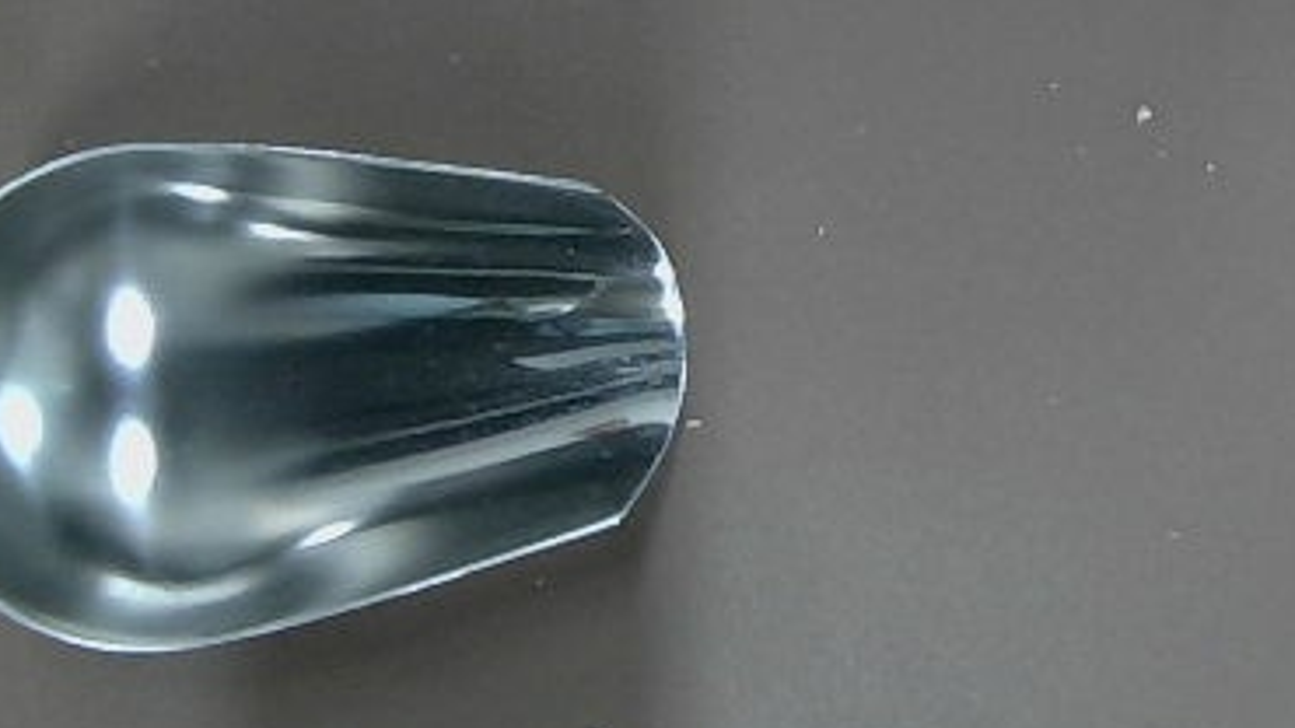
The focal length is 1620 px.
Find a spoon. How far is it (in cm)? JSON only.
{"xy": [204, 397], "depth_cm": 31.9}
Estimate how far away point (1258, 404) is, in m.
0.335
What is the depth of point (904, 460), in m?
0.339
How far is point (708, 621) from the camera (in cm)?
34.4
